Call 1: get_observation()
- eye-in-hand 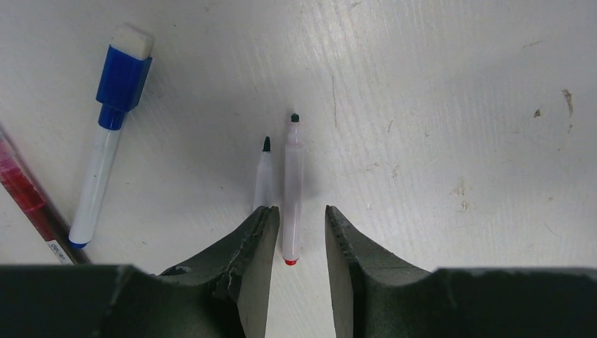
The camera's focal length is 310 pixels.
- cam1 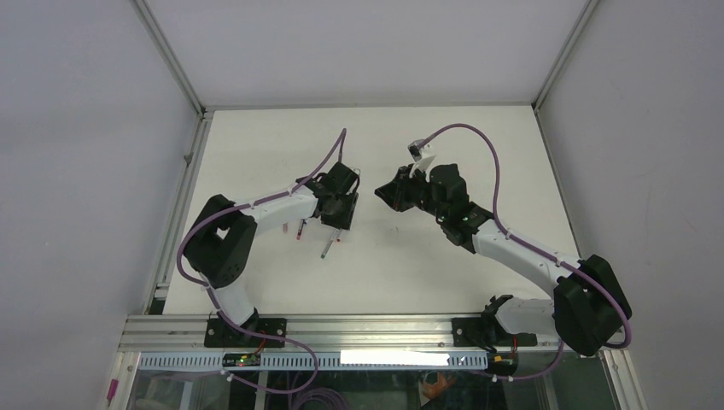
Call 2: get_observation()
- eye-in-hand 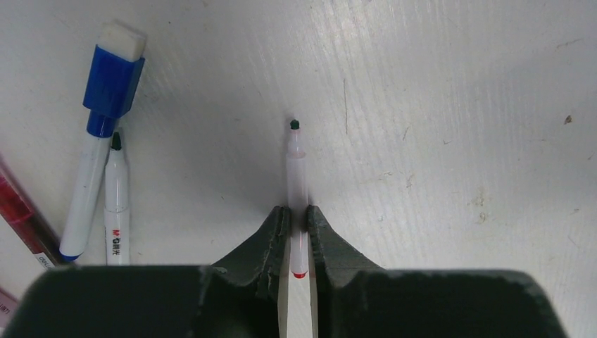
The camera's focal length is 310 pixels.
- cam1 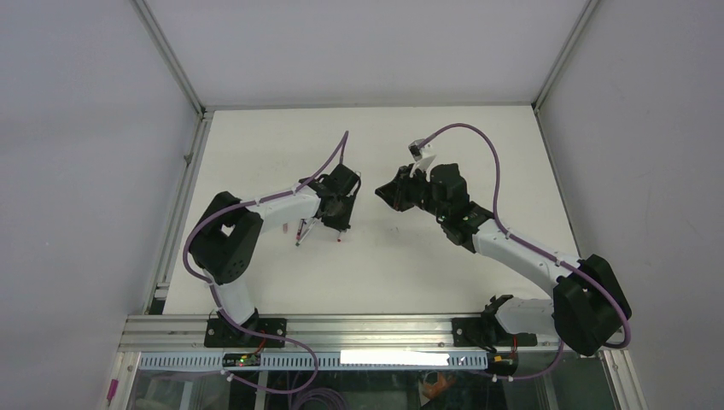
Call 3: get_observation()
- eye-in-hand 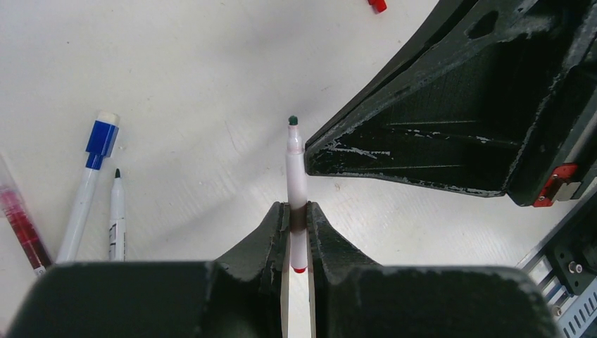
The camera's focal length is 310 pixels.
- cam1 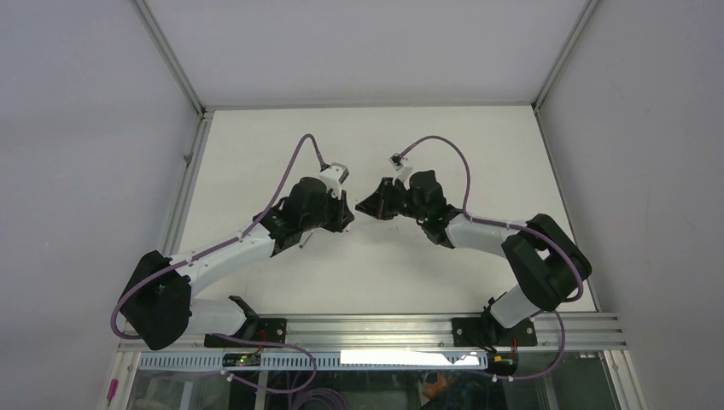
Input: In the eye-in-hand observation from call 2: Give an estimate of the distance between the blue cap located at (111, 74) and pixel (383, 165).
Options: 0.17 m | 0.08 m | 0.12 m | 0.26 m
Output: 0.12 m
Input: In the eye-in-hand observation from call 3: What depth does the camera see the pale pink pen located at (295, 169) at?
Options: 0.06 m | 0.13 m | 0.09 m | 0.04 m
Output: 0.13 m
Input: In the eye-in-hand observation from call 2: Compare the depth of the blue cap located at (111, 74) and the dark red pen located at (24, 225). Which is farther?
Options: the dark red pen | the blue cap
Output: the dark red pen
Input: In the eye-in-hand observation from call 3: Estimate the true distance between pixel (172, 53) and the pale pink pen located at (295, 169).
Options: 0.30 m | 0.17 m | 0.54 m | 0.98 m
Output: 0.17 m
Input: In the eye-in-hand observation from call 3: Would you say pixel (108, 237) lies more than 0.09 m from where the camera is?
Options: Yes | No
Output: Yes
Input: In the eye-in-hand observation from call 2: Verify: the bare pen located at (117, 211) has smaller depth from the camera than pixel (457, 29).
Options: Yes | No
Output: No
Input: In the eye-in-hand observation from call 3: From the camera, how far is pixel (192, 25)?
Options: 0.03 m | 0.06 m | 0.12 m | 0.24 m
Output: 0.24 m
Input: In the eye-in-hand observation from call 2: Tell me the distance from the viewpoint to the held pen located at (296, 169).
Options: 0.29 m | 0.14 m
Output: 0.14 m
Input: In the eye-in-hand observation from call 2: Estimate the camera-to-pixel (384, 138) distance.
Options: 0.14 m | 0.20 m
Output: 0.14 m
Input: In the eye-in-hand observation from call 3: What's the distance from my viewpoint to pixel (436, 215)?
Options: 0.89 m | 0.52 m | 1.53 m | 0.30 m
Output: 0.30 m
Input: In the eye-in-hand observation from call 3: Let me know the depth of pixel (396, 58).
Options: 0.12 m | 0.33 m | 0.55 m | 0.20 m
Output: 0.12 m
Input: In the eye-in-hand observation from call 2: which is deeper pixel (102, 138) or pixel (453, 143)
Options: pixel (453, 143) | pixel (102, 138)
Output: pixel (453, 143)
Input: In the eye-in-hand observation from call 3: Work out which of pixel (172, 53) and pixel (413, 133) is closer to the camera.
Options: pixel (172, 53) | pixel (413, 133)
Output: pixel (413, 133)
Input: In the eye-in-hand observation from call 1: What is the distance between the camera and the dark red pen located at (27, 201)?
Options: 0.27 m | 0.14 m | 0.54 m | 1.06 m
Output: 0.14 m
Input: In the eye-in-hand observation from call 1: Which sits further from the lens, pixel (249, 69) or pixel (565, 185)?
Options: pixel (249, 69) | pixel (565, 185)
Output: pixel (565, 185)
